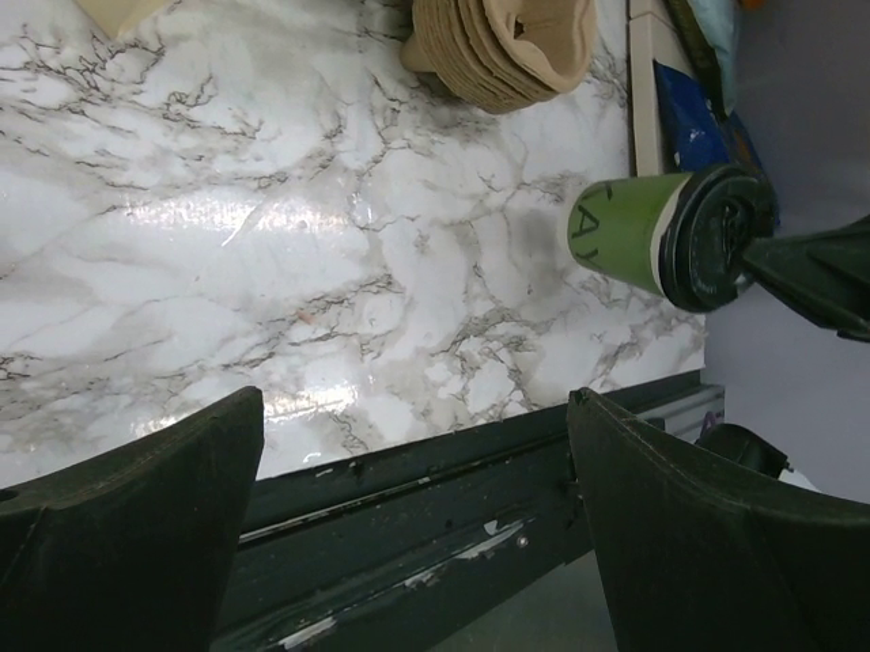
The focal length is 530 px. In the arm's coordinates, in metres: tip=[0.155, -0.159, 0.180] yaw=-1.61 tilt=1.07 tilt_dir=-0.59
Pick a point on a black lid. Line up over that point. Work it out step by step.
Black lid: at (726, 207)
Spot straight below the gripper: (194, 361)
Error right in the picture: about 0.235 m
Error up in the picture: about 0.086 m
Picture right, in the arm's axes = (cos(yaw), sin(yaw)) = (cos(-1.61), sin(-1.61)) = (-0.039, -0.999)
Picture up, in the arm's axes = (-sin(yaw), cos(yaw)) = (0.999, -0.039)
Move = error right * picture right + error up * picture up = 0.235 * (-0.039, -0.999) + 0.086 * (0.999, -0.039) = (0.077, -0.238) m
Goal = tip + move = (0.155, -0.159) + (0.077, -0.238) = (0.232, -0.397) m
Distance to move = sqrt(0.077^2 + (-0.238)^2) = 0.250 m
Lined up before the move (within 0.02 m)? 0.250 >= 0.02, so no
